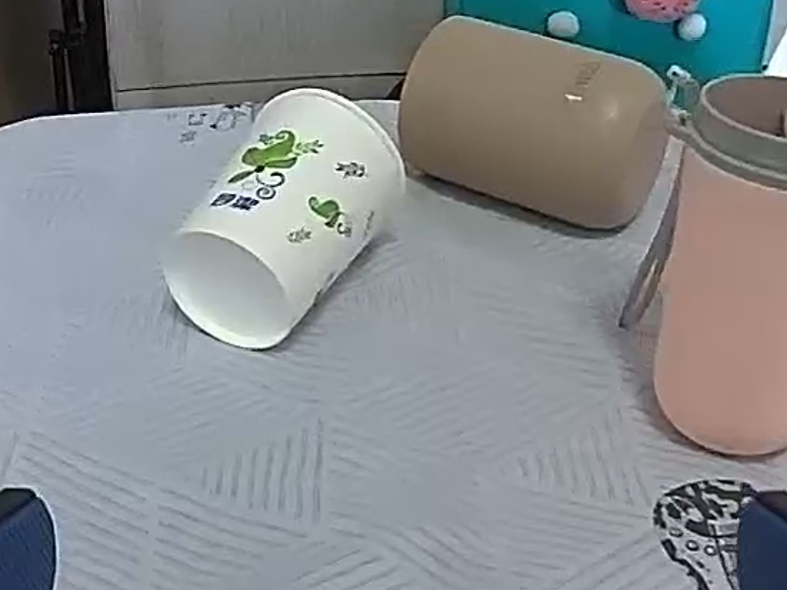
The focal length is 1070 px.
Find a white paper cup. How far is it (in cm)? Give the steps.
Pixel: (286, 237)
Edges: (207, 335), (363, 109)
Span in pixels = √((363 − 207)² + (335 − 109)²) = 275 px
Real span ≈ 10.2 cm
Distance = focal length × real span / span in pixels = 1070 × 10.2 / 275 = 39.7 cm
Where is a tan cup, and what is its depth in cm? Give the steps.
Pixel: (537, 140)
Edges: (510, 204), (557, 41)
Span in pixels = √((557 − 510)² + (204 − 41)²) = 170 px
Real span ≈ 7.4 cm
Distance = focal length × real span / span in pixels = 1070 × 7.4 / 170 = 46.6 cm
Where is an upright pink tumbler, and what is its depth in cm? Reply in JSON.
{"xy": [757, 267], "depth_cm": 29.8}
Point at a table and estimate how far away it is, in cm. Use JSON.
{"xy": [227, 512], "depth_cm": 31.0}
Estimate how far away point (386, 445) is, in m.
0.341
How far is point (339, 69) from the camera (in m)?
1.110
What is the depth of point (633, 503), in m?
0.317
